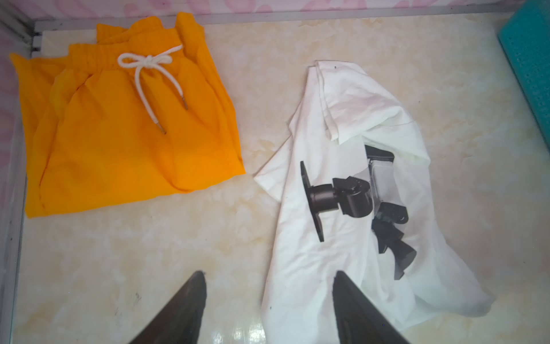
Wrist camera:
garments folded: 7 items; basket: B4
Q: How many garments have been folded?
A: 7 items have been folded.
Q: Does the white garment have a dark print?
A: Yes, there is a black and grey design on it.
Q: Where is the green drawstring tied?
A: The drawstring is white, not green
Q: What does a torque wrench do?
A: It tightens a bolt or nut to a set torque.
Q: Of the point at (467, 68) and the point at (227, 169), which lies nearer to the camera?
A: the point at (227, 169)
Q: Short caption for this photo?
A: Clothes laid on a pale surface
